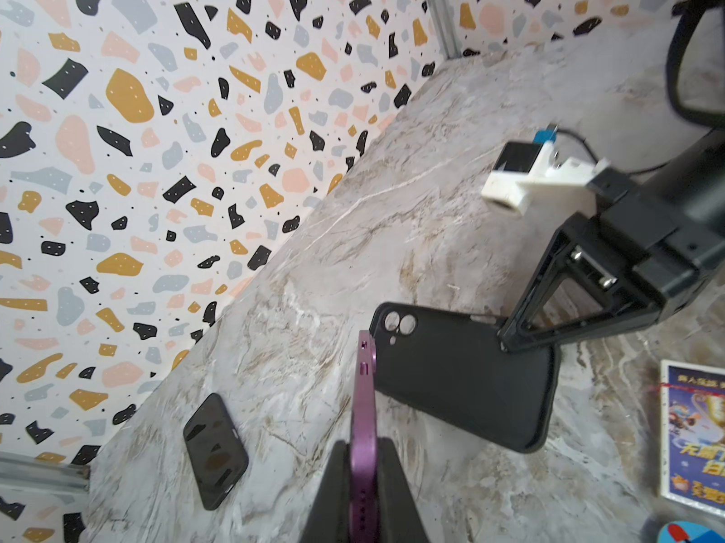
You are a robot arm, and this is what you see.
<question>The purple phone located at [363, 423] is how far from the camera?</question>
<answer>about 8.8 cm</answer>
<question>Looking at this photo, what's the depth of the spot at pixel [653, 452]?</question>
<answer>about 21.5 cm</answer>
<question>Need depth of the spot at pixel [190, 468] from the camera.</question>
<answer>about 42.8 cm</answer>
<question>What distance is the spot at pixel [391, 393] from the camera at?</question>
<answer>about 24.5 cm</answer>
